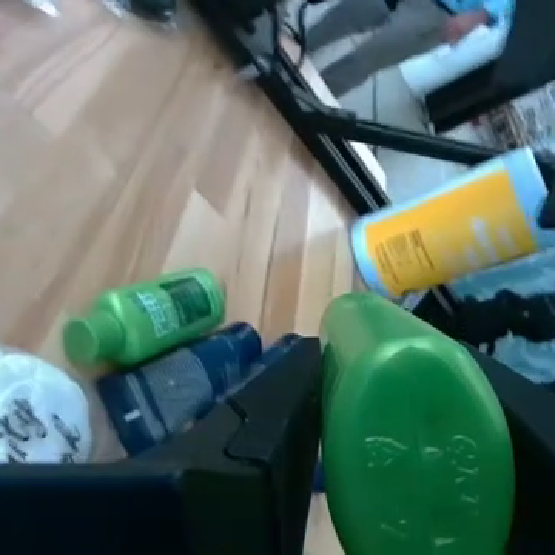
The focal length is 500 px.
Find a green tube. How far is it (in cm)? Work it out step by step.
Position in the image: (415, 438)
Edge pixels: (322, 425), (505, 422)
Apparent size = √((505 − 322)² + (425 − 422)²) = 183 px
Real size ≈ 2.6 cm
Depth = focal length × real size / apparent size = 500 × 2.6 / 183 = 7.1 cm
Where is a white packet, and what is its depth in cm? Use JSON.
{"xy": [3, 406], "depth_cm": 17.3}
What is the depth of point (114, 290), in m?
0.252
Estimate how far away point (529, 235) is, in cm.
52.9
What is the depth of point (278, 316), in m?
0.413
